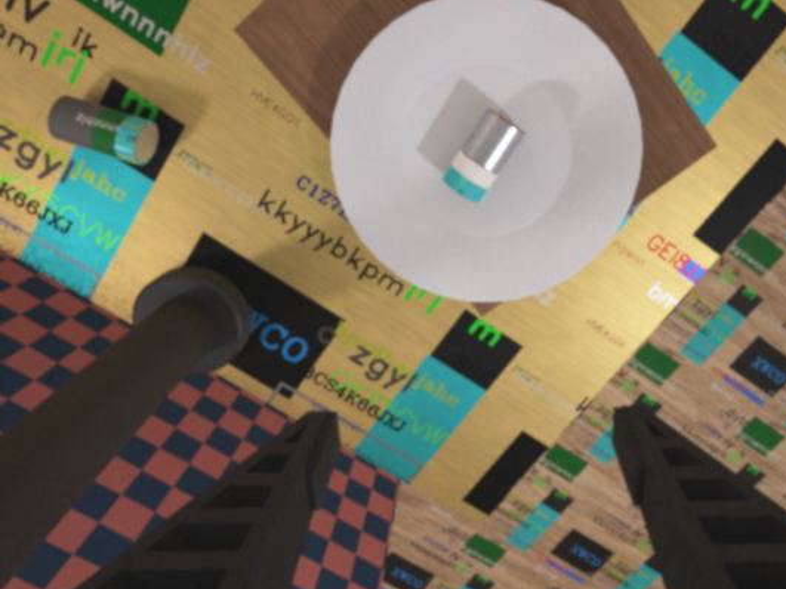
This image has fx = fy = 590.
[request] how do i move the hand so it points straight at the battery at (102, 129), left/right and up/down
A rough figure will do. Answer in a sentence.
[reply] Centering the claw on the battery at (102, 129) means moving it 263 millimeters left and 26 millimeters up.
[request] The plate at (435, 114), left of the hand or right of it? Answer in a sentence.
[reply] To bring the tool in line with the plate, nudge it left.
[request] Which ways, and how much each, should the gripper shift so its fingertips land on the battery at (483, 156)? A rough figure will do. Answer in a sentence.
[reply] In the tool frame, the battery at (483, 156) is offset from the fingertips by 5 millimeters right, 8 millimeters up and 300 millimeters forward.
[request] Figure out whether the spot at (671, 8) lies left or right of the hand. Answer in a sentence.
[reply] The lateral correction needed for the spot at (671, 8) is to the right.
